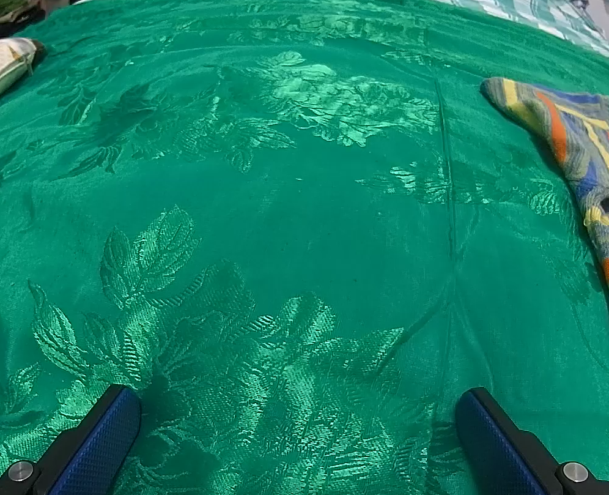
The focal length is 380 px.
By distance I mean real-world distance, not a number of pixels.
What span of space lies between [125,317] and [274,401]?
0.054 meters

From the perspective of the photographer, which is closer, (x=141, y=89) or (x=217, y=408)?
(x=217, y=408)

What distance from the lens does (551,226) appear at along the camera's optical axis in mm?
143

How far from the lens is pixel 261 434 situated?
0.279ft

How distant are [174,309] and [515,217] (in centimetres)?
13.8

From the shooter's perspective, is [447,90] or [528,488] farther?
[447,90]

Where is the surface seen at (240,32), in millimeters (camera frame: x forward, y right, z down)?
(304, -57, -200)

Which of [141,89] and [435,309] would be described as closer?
[435,309]

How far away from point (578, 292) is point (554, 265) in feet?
0.048

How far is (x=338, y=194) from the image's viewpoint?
0.478 ft

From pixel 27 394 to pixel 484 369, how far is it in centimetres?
13.9

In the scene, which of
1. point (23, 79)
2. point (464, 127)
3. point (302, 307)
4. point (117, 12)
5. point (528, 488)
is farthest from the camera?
point (117, 12)

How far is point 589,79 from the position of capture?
0.366 metres

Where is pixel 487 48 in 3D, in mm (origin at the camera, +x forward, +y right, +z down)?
(346, 205, -229)

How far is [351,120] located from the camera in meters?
0.188

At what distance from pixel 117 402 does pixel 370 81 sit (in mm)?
227

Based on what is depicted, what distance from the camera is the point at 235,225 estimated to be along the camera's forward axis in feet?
0.436

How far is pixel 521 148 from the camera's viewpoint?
0.607ft

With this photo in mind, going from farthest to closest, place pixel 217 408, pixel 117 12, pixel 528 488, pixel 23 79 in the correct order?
1. pixel 117 12
2. pixel 23 79
3. pixel 217 408
4. pixel 528 488

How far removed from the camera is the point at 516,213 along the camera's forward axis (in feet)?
0.478

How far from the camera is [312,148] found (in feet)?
0.550

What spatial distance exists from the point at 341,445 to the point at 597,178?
187 mm

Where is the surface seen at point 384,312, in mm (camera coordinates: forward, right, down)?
(110, 24, 19)
